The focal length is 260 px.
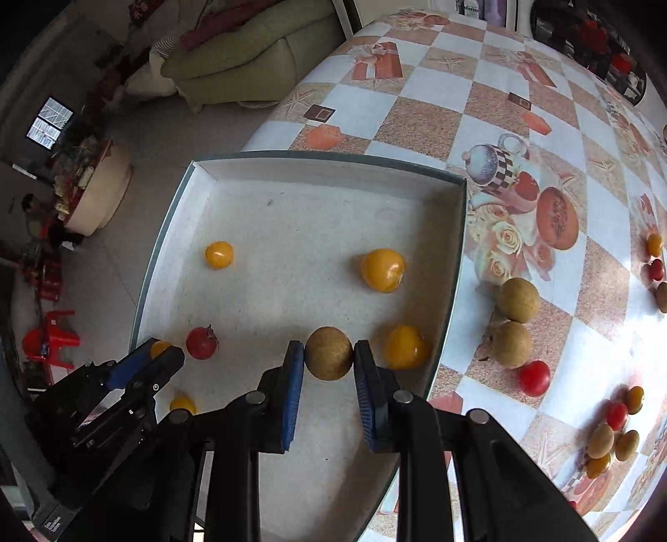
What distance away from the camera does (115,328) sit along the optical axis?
1.089m

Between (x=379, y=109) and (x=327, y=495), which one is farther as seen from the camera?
(x=379, y=109)

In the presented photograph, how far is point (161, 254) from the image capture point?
178 millimetres

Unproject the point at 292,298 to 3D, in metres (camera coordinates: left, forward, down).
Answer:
(0.022, 0.164, 0.009)

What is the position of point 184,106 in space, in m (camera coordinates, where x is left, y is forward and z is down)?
(1.095, 1.377, -1.368)

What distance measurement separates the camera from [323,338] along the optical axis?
0.380 feet

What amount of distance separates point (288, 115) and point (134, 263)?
1.384m

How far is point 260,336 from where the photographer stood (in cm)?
16.5

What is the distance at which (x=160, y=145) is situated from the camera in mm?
1333

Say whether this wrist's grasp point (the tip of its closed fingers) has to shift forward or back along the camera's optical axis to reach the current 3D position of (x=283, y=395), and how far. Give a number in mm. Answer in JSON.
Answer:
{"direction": "back", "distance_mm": 50}

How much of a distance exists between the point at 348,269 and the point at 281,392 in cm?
9.5

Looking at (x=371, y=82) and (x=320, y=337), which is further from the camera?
(x=371, y=82)

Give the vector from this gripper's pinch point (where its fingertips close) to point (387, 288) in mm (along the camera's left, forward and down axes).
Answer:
(-31, 6, -35)

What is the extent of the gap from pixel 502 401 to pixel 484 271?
0.083 m

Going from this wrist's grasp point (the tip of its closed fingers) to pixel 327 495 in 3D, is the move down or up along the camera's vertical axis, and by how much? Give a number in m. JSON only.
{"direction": "down", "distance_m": 0.106}

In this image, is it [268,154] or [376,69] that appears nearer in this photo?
[268,154]

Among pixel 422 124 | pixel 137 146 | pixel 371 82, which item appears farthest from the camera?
pixel 137 146

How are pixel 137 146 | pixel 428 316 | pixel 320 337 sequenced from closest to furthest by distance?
pixel 320 337, pixel 428 316, pixel 137 146

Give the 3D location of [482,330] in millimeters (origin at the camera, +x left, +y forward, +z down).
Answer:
(-93, 132, 27)

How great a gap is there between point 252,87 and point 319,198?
1.058m

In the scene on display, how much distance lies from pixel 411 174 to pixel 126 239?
1.691m

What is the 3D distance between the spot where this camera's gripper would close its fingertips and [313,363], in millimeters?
17

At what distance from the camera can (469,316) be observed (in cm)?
13.6

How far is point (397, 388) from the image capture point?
84 mm

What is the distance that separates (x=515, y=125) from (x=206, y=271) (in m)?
0.296

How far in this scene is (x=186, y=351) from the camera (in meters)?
0.181

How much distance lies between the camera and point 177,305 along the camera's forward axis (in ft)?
0.634
